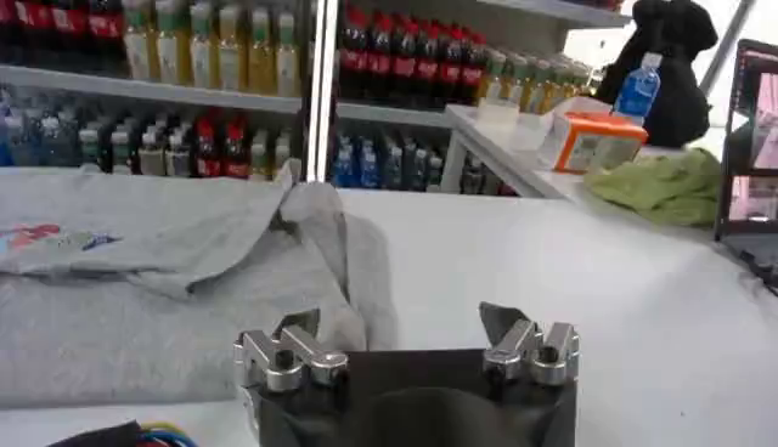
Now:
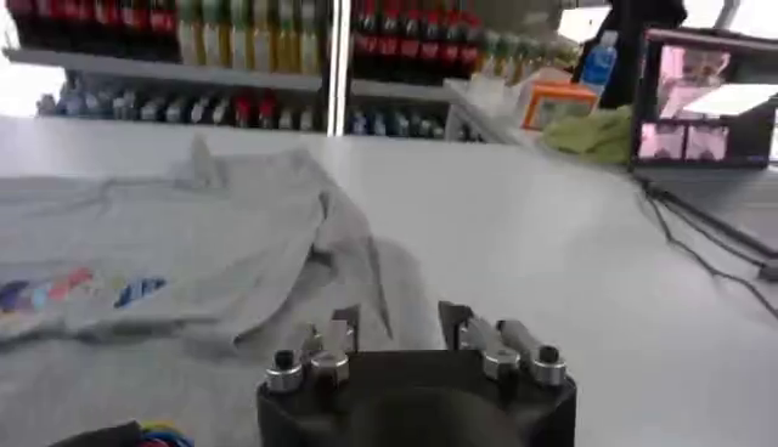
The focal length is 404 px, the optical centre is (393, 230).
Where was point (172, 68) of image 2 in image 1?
[118, 83]
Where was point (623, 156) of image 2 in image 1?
[699, 215]
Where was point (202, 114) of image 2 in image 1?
[156, 137]
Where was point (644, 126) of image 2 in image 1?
[736, 180]
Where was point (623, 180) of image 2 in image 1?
[712, 253]
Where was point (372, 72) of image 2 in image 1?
[361, 92]
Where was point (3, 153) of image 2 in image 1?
out of view
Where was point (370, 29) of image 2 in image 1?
[359, 44]
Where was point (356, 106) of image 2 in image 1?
[341, 130]
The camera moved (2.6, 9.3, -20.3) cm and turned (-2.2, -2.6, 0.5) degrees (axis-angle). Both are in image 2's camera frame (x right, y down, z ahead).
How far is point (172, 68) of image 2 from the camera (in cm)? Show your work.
Match in image 1: (118, 83)
Lens distortion: small
Corrected for the turn = (118, 83) rotated by (2.2, 2.6, -0.5) degrees = (139, 72)
Shift in x = 139 − 172 = -33 px
Pixels from centre = 139 − 393 = -254 px
Depth = (focal length × move right − pixels from centre × move ahead) ÷ shift = (404 × 2.6 − (-254) × (-20.3)) ÷ (-33) = (1050.4 − 5156.2) ÷ (-33) = -4105.8 ÷ (-33) = 124.4 cm
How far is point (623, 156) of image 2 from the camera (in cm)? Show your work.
Match in image 1: (699, 215)
Lens distortion: small
Corrected for the turn = (699, 215) rotated by (2.2, 2.6, -0.5) degrees = (729, 196)
Shift in x = 729 − 623 = 106 px
Pixels from centre = 729 − 393 = 336 px
Depth = (focal length × move right − pixels from centre × move ahead) ÷ shift = (404 × 2.6 − 336 × (-20.3)) ÷ 106 = (1050.4 − (-6820.8)) ÷ 106 = 7871.2 ÷ 106 = 74.3 cm
